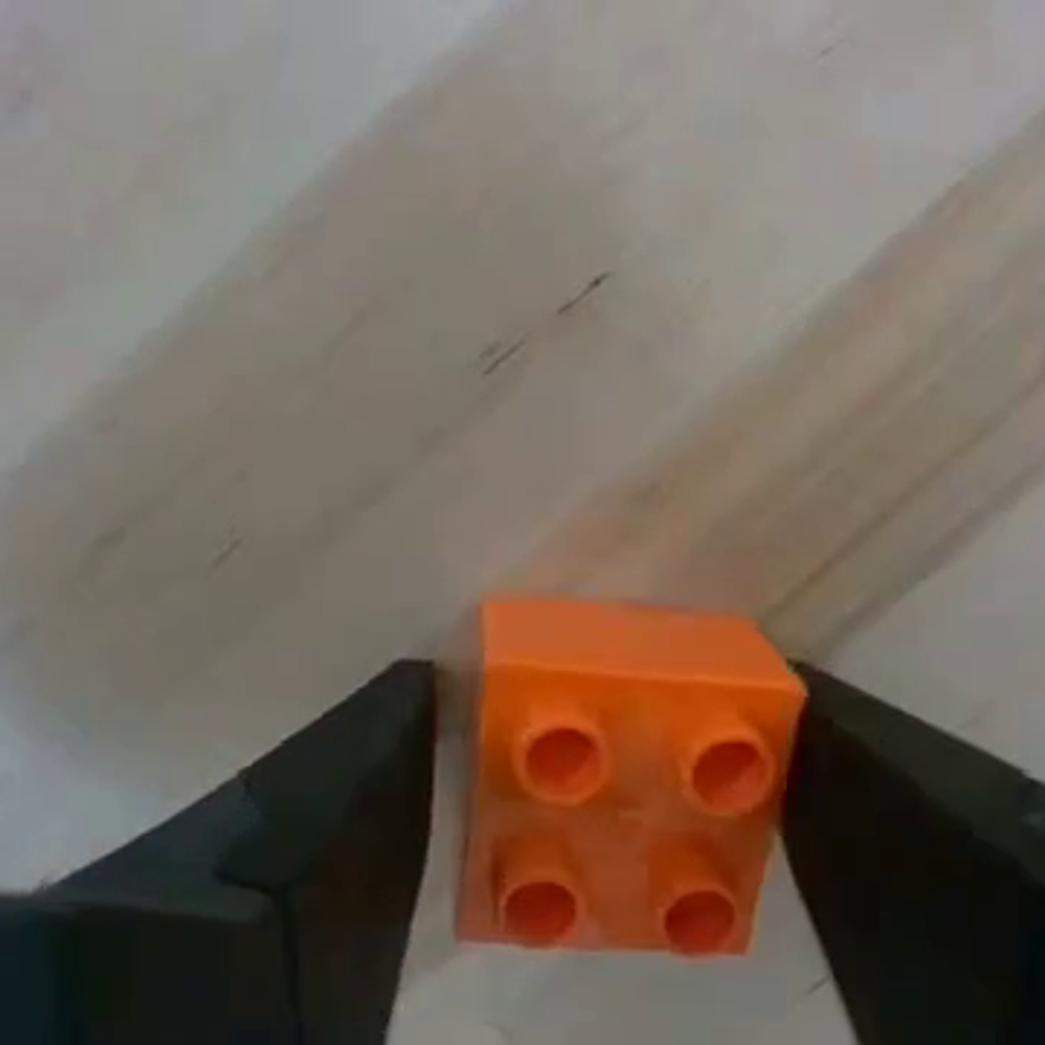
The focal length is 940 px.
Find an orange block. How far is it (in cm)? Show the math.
Pixel: (640, 695)
Opposite edges: (476, 766), (782, 791)
Size in pixels = sqrt((782 - 476)^2 + (791 - 766)^2) = 307 px
Real size: about 2.8 cm
Distance from the camera = focal length * real size / size in pixels = 940 * 2.8 / 307 = 8.6 cm
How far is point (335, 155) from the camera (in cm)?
8.8
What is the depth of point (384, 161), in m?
0.089
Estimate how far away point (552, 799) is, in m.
0.081
